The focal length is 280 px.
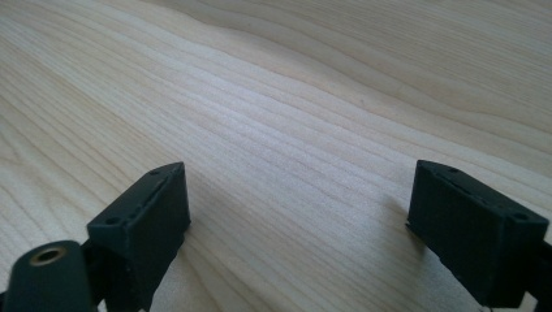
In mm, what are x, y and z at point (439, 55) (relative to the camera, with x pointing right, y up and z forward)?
(83, 51, 143)

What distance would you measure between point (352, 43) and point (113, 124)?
12.1cm

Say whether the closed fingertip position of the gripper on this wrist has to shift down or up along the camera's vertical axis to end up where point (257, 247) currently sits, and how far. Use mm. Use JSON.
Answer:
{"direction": "down", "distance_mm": 25}

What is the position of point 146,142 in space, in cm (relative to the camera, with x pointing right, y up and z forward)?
(-5.4, 0.6, 11.7)

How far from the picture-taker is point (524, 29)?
0.153m

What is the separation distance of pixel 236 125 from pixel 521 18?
17.0 centimetres

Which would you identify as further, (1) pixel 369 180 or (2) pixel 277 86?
(2) pixel 277 86

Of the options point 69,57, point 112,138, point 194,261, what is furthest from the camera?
point 69,57

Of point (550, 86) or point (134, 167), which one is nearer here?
point (134, 167)

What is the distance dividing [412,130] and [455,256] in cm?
6.4

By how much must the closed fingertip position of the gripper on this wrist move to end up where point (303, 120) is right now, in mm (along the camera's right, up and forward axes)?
(4, 22, 11)

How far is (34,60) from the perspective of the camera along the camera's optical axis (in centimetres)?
14.1

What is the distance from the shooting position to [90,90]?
13.1cm

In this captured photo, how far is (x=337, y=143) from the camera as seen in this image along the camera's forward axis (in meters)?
0.117

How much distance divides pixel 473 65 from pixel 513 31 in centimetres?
4.0

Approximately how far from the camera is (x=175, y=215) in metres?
0.078

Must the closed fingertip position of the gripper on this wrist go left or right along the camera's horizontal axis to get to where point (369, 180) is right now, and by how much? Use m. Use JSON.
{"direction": "right", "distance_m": 0.027}

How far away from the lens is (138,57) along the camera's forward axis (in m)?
0.142

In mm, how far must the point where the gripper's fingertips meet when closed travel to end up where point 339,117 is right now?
32

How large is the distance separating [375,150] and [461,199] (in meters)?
0.051

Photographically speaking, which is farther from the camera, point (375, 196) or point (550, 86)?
point (550, 86)

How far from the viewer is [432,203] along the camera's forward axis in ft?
0.251

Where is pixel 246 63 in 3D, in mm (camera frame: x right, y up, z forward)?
(-14, 46, 140)

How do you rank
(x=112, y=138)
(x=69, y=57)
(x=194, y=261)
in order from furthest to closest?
1. (x=69, y=57)
2. (x=112, y=138)
3. (x=194, y=261)

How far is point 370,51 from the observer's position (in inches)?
5.67

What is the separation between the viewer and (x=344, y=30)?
6.00 inches
